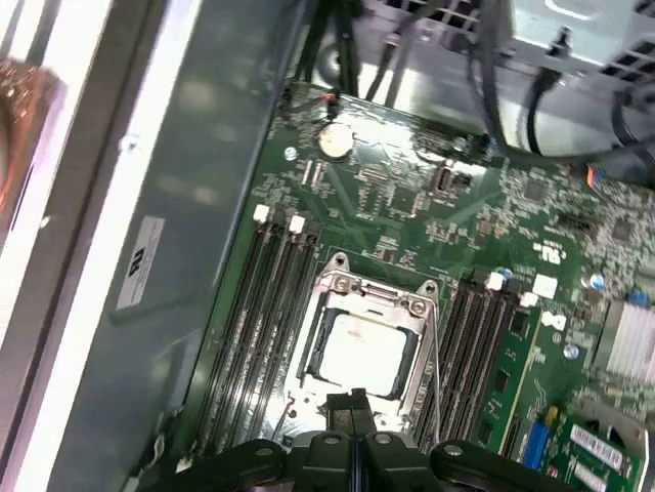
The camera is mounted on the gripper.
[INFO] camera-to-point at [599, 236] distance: 242 millimetres
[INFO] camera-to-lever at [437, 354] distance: 237 millimetres
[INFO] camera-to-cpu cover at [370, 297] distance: 234 millimetres
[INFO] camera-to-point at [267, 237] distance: 237 millimetres
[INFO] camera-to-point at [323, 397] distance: 233 millimetres
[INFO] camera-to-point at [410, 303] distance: 234 millimetres
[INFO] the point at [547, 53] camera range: 166 millimetres
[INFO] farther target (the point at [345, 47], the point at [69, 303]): the point at [345, 47]
